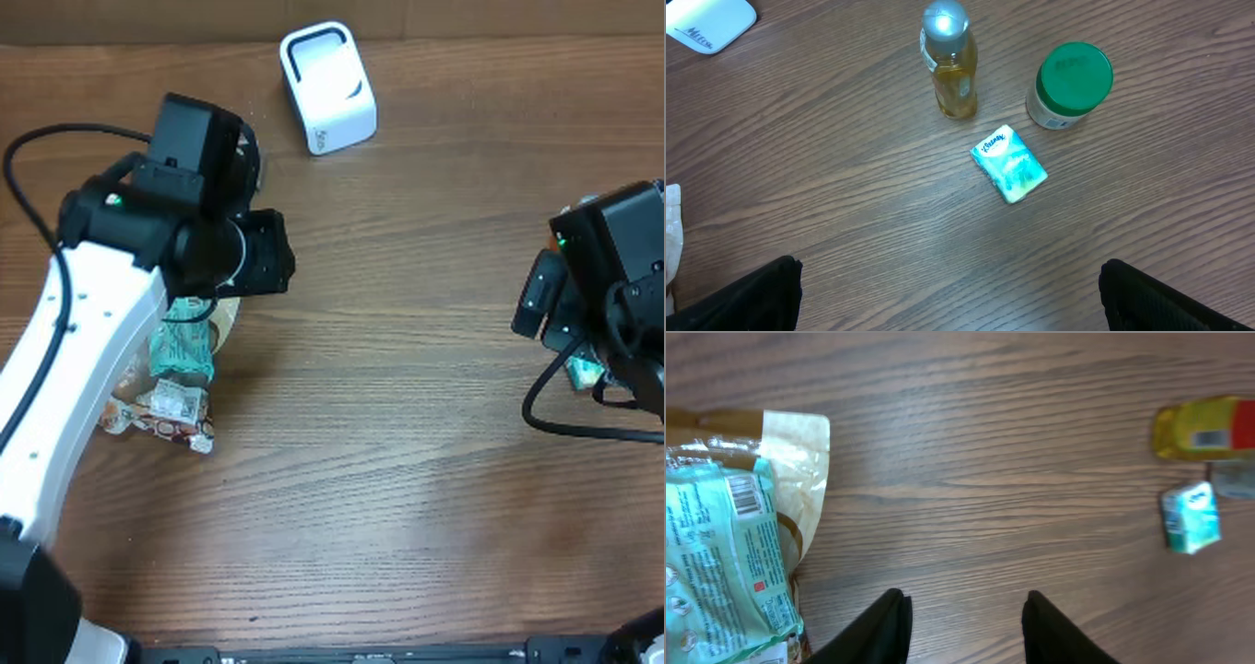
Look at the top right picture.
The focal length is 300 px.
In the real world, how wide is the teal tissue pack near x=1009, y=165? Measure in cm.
Roughly 5.1 cm.
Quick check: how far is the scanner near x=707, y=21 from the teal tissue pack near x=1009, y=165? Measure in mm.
I get 387 mm.
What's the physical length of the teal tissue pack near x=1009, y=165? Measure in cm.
I make the teal tissue pack near x=1009, y=165 about 7.4 cm.
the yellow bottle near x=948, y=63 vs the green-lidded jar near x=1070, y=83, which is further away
The green-lidded jar, I'd say.
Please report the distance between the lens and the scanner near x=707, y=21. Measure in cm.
Depth: 34.6 cm.
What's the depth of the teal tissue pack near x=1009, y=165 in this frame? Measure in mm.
Approximately 320 mm.
